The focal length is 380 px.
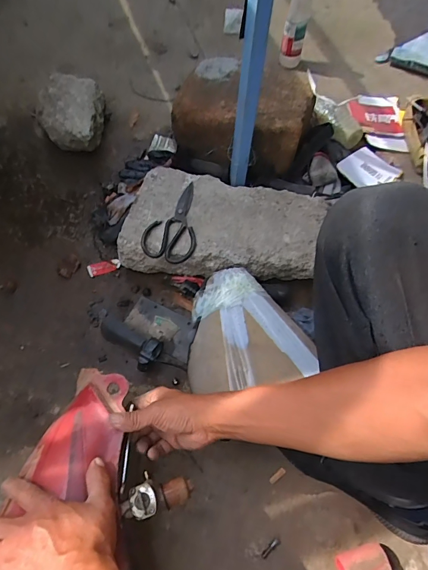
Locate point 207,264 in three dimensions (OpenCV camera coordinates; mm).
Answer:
(-14, -39, 754)

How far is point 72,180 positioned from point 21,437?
57.8cm

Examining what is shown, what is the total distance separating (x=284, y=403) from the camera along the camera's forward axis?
407 mm

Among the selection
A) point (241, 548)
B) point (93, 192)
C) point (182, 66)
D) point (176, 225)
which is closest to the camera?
point (241, 548)

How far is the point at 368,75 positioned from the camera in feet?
3.19

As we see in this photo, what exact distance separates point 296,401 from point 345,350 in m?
0.10

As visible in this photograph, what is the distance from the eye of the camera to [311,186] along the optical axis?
848 millimetres

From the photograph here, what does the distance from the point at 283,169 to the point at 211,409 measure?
1.942 ft

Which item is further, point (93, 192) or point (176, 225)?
point (93, 192)

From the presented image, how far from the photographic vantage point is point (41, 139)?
946 millimetres

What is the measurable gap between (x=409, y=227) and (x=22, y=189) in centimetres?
85.0

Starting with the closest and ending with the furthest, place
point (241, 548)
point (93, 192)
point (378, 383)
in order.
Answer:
1. point (378, 383)
2. point (241, 548)
3. point (93, 192)

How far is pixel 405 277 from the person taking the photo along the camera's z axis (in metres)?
0.36

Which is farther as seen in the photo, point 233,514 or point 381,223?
point 233,514

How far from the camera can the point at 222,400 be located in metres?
0.45

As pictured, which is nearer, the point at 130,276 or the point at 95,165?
the point at 130,276

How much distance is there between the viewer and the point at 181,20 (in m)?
1.02

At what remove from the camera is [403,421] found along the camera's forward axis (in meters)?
0.34

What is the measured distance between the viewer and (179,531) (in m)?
0.57

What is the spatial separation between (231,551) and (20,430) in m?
0.41

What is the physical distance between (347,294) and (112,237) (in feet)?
1.92

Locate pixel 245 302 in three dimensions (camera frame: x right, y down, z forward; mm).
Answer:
(53, 31, 652)

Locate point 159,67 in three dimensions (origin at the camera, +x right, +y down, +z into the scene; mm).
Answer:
(-142, -559, 1012)
